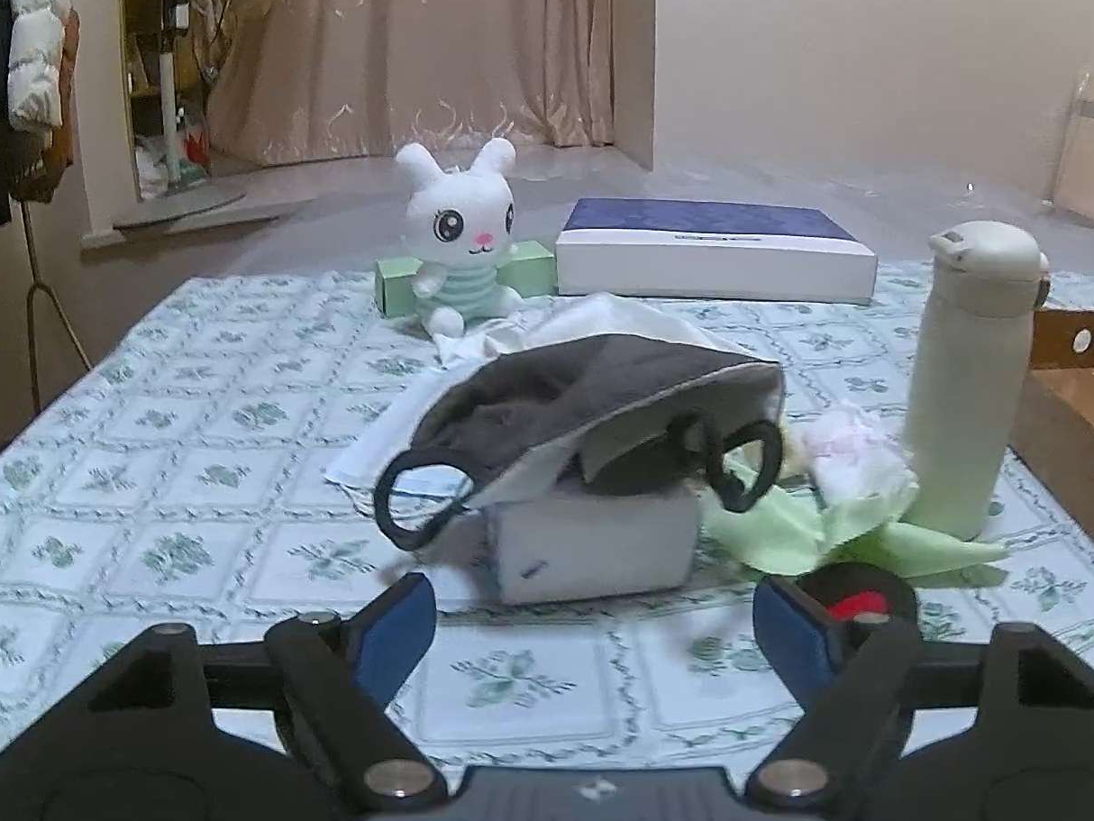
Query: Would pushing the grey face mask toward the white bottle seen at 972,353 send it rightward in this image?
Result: Yes
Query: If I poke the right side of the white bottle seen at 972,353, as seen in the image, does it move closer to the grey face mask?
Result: Yes
